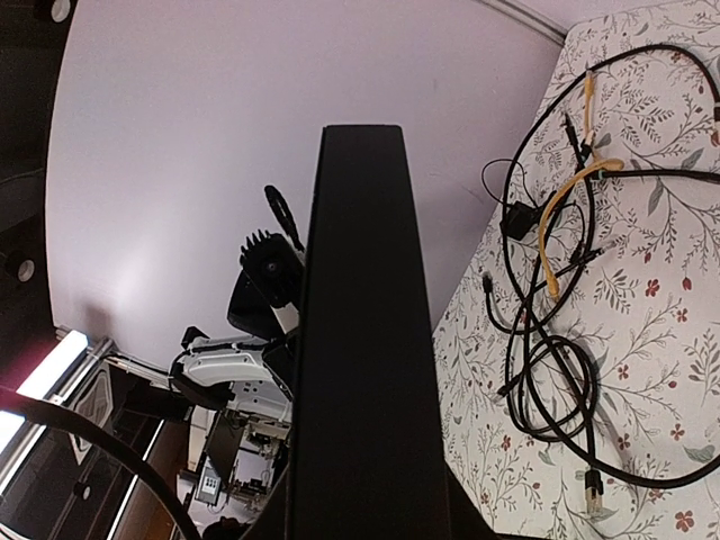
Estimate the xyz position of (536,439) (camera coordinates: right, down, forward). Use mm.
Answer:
(191, 187, 361)

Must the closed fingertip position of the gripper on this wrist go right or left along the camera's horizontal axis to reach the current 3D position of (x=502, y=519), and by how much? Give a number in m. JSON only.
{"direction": "right", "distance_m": 0.025}

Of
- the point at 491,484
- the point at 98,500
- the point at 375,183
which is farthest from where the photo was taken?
the point at 98,500

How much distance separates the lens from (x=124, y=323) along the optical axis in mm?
823

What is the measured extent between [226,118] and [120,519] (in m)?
5.155

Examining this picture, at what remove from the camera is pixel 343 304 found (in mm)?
77

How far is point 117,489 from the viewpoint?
367.0 centimetres

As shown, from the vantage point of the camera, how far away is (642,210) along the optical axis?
0.306m

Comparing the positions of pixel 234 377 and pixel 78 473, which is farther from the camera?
pixel 78 473

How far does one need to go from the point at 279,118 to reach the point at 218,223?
238 millimetres

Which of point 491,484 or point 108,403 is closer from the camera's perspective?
point 491,484

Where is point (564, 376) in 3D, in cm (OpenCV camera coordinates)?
(21.2, 11.3, 35.3)

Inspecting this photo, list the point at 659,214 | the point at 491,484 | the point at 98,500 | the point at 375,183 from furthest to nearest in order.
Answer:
1. the point at 98,500
2. the point at 491,484
3. the point at 659,214
4. the point at 375,183

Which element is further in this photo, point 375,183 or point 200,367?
point 200,367

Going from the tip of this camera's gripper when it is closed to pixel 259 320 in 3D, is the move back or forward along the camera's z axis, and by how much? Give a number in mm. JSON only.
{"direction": "forward", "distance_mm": 257}

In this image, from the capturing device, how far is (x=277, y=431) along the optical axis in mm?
1487

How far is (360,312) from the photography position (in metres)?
0.076

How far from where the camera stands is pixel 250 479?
3564mm

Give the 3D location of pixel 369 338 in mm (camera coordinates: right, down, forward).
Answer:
(2, 13, 72)

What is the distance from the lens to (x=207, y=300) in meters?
0.796

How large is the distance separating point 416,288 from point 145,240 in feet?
2.639

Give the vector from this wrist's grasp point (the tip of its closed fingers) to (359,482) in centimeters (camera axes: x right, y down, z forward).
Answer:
(-0.2, -1.8, -3.8)

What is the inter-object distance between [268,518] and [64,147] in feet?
2.935

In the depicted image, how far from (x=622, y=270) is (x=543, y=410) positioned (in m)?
0.158

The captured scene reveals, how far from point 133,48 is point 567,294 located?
813mm

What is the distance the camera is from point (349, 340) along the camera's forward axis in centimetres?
7.2

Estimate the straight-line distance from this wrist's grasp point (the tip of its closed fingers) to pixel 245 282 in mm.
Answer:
278
